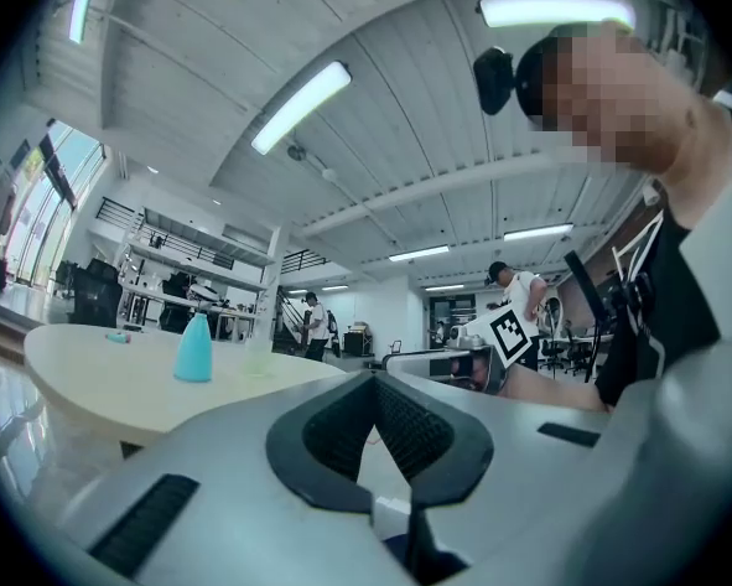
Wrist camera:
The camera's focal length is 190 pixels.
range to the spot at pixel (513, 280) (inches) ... 56.0
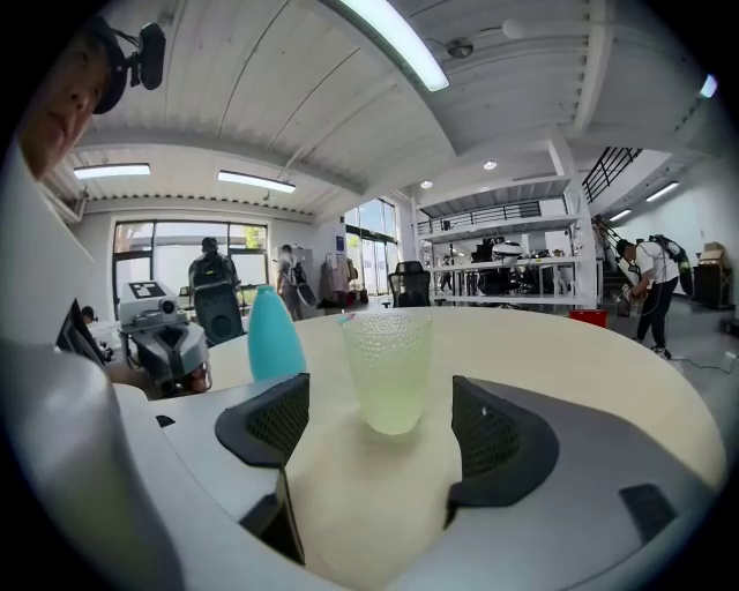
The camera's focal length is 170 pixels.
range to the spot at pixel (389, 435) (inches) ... 4.9
